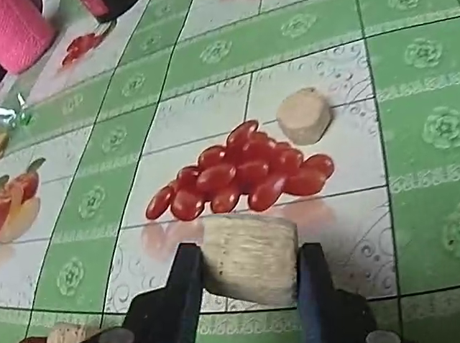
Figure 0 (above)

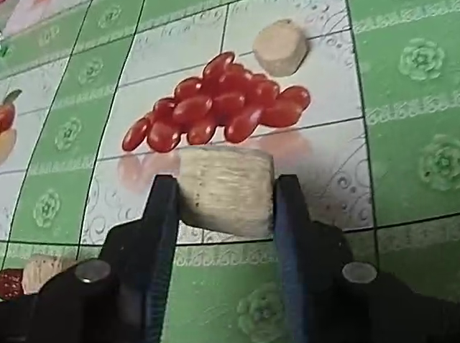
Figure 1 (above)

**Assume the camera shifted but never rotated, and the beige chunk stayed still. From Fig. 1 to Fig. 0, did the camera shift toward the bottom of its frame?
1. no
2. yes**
1.

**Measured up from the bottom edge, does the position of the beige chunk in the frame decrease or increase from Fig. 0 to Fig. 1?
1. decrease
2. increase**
2.

